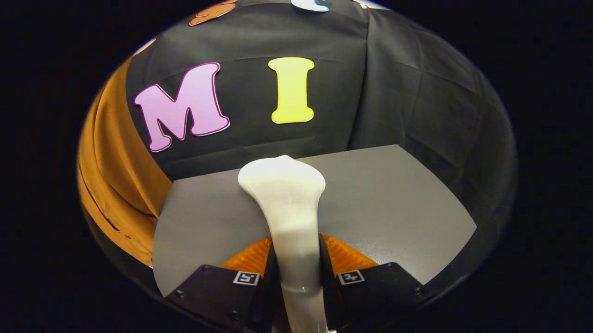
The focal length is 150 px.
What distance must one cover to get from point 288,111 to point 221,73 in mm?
324

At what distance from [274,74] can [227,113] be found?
0.803ft

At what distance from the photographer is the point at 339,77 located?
49.1 centimetres

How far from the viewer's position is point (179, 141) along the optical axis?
0.47m

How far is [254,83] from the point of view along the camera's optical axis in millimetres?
447

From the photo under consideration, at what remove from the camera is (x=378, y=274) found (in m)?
0.06

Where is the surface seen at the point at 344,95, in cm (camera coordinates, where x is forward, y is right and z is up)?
(55.5, 19.2, 38.1)

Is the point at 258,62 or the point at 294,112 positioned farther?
the point at 294,112

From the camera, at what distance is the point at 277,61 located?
0.40 m

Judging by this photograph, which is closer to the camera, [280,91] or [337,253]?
[337,253]

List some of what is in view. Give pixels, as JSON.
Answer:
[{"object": "grey desk", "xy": [394, 199]}]

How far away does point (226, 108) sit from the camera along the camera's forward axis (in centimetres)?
48.0

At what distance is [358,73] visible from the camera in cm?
47.9

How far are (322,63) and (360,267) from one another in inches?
26.31

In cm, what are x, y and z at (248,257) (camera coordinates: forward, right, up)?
(9.2, -3.9, -7.3)

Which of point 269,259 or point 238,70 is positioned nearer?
point 269,259

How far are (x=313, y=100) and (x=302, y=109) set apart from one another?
6.5 centimetres

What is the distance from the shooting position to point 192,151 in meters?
0.53
